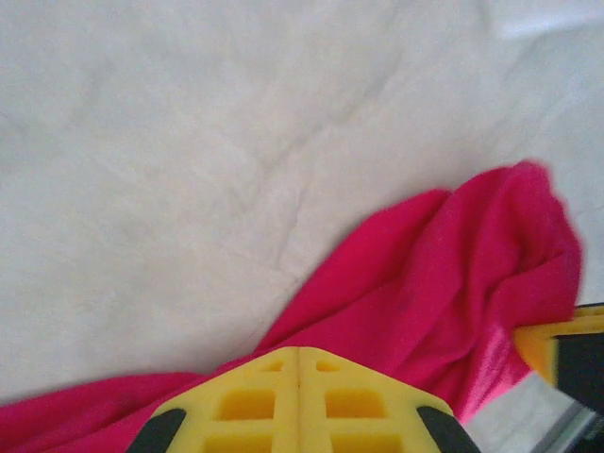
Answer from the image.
* **the spot at 410,58 depth estimate:** 297 mm.
* **depth reading for the spot at 324,234:** 267 mm.
* **the spot at 596,314 depth from viewpoint:** 240 mm.
* **measured depth of the spot at 568,76:** 380 mm.
* **the spot at 423,26 z distance from camera:** 302 mm.
* **Euclidean distance the spot at 192,217 to the spot at 423,26:** 243 mm.
